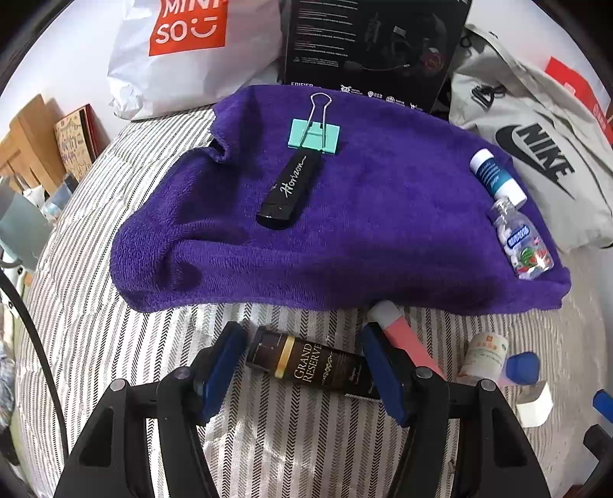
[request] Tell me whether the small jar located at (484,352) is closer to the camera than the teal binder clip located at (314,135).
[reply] Yep
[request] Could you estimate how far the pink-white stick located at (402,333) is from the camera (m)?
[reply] 0.12 meters
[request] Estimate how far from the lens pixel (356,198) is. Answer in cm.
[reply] 16 centimeters
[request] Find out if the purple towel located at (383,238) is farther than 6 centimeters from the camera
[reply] Yep
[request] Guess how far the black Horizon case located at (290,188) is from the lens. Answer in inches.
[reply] 6 inches
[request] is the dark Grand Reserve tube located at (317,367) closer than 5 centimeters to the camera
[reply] Nope
